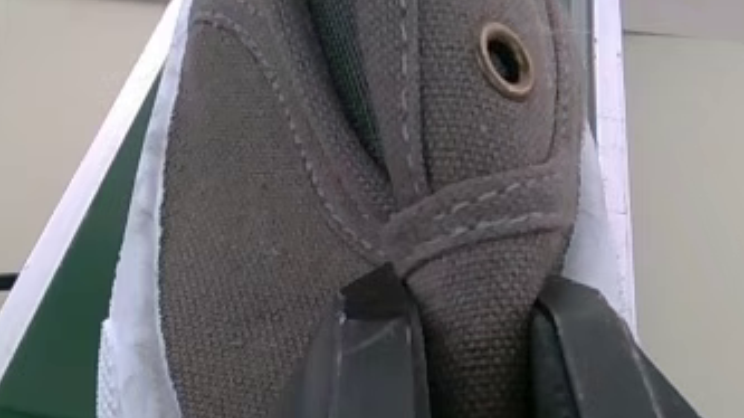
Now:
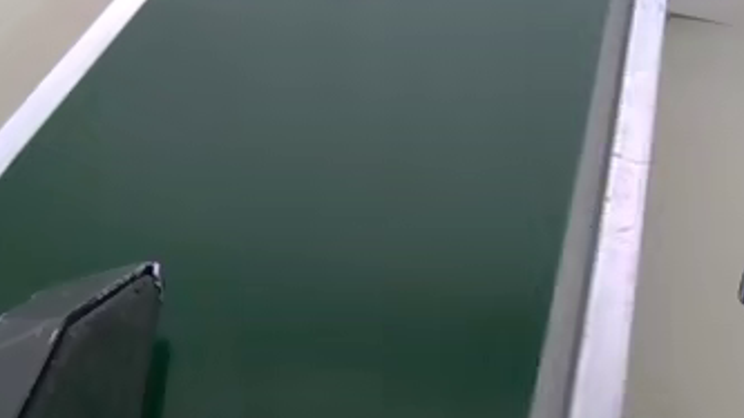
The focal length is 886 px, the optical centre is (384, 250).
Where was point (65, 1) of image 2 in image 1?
[36, 86]
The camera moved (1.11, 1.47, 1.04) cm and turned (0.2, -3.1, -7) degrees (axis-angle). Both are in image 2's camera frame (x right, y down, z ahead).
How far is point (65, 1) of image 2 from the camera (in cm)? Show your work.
In image 1: (36, 86)
Lens distortion: small
Without the rotation = (36, 86) rotated by (-0.2, 3.1, 7) degrees = (112, 55)
Shift in y = 55 − 1 = 54 px
Pixels from centre = 55 − 250 = -195 px
Depth = (focal length × move down − pixels from centre × move ahead) / shift = (886 × 1.47 − (-195) × 1.04) / 54 = (1302.42 − (-202.8)) / 54 = 1505.22 / 54 = 27.9 cm
